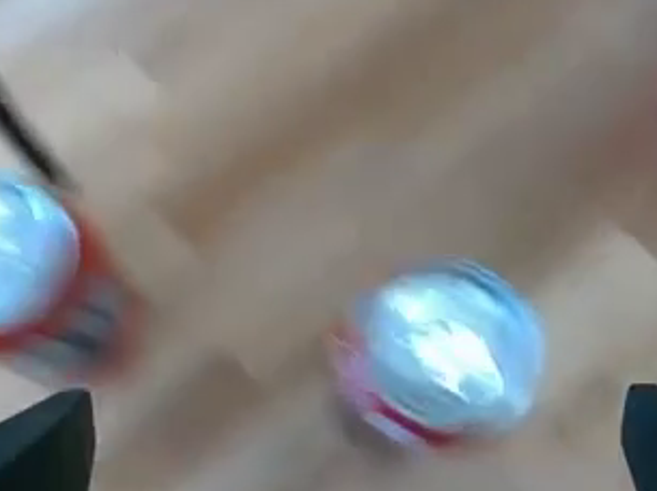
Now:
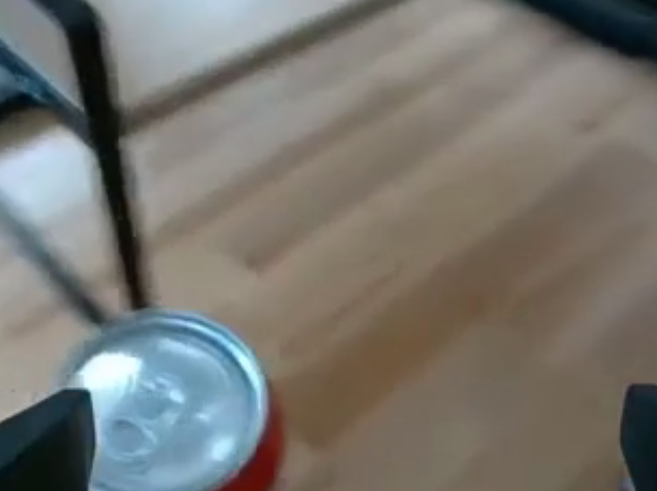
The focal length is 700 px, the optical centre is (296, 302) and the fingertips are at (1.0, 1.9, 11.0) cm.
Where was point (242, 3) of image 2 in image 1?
out of view
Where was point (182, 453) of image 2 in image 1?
[4, 287]
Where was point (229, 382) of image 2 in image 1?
[42, 230]
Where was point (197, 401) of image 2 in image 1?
[15, 247]
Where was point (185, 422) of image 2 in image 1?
[8, 263]
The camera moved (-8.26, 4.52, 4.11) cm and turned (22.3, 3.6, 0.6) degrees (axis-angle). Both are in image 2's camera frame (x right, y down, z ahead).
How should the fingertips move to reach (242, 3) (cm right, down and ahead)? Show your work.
Same point in image 1: out of view, so can't triangulate
Depth ≈ 23.5 cm
Right of the camera = (x - centre x) * depth / focal length = (242 - 296) * 23.5 / 700 = -1.8 cm
Down from the camera = (y - centre y) * depth / focal length = (3 - 302) * 23.5 / 700 = -10.0 cm
Offset = (right, down, depth) - fingertips = (-1.8, -10.0, 23.5) - (1.0, 1.9, 11.0) = (-2.8, -11.9, 12.5) cm
Is that point where the fingertips would close? no
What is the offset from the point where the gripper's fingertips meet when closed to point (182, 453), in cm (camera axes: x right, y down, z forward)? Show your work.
Same point in image 1: (4, 287)
Lens distortion: small
Without the rotation = (4, 287) rotated by (-22.3, -3.6, -0.6) degrees = (-72, 580)
Shift in x = -72 - 182 = -254 px
Pixels from centre = -72 - 296 = -368 px
Depth = (focal length * move right - pixels from centre * move ahead) / shift = (700 * (-8.26) - (-368) * 4.11) / (-254) = (-5782 - (-1512.48)) / (-254) = -4269.52 / (-254) = 16.8 cm
Right of the camera = (x - centre x) * depth / focal length = (182 - 296) * 16.8 / 700 = -2.7 cm
Down from the camera = (y - centre y) * depth / focal length = (453 - 302) * 16.8 / 700 = 3.6 cm
Offset = (right, down, depth) - fingertips = (-2.7, 3.6, 16.8) - (1.0, 1.9, 11.0) = (-3.7, 1.7, 5.8) cm
Is that point where the fingertips would close? no
